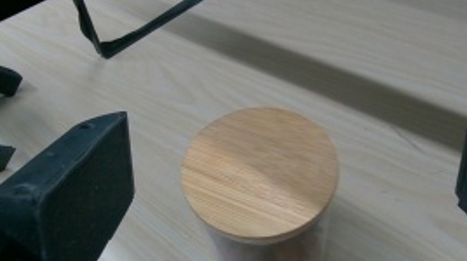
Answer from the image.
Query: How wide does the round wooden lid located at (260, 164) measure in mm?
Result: My estimate is 64 mm.
